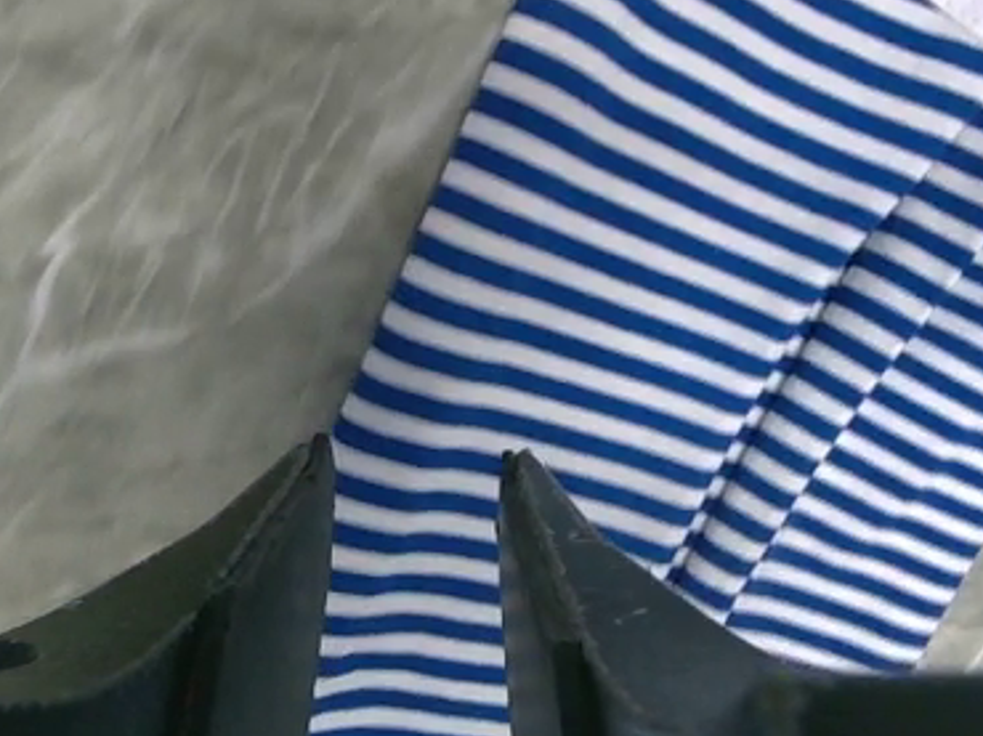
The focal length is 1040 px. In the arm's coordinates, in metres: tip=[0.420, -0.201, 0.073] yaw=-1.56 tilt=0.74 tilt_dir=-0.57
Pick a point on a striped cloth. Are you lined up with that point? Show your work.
Striped cloth: pixel (893, 1)
Spot straight below the gripper: (292, 362)
Error right in the picture ≈ 0.127 m
Error up in the picture ≈ 0.069 m
Picture right, in the arm's axes = (cos(yaw), sin(yaw)) = (cos(-1.56), sin(-1.56)) = (0.011, -1.000)
Picture up, in the arm's axes = (-sin(yaw), cos(yaw)) = (1.000, 0.011)
Move = error right · picture right + error up · picture up = 0.127 · (0.011, -1.000) + 0.069 · (1.000, 0.011) = (0.070, -0.126) m
New position = tip + move = (0.420, -0.201) + (0.070, -0.126) = (0.490, -0.327) m
Length of the move = √(0.070² + (-0.126)²) = 0.144 m
Lined up (within 0.02 m)? 0.144 ≥ 0.02, so no
